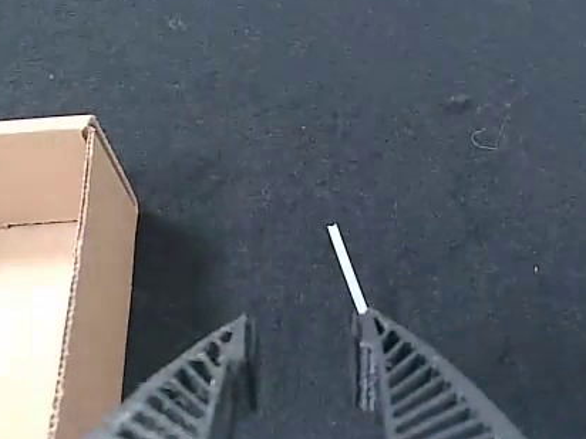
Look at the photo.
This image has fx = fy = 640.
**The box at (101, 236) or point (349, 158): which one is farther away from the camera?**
Point (349, 158) is the farther one.

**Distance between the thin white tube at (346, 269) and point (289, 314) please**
2.7 centimetres

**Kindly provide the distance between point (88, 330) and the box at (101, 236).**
Around 3.3 centimetres, point to point.

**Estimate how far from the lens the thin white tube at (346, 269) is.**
About 23.2 centimetres from the camera.

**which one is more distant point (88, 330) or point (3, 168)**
The more distant is point (3, 168).

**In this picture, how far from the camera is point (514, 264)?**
Somewhere near 22.8 centimetres.

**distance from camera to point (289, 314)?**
The camera is 22.5 centimetres from point (289, 314).

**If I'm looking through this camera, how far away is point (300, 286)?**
It's roughly 23.2 centimetres from the lens.

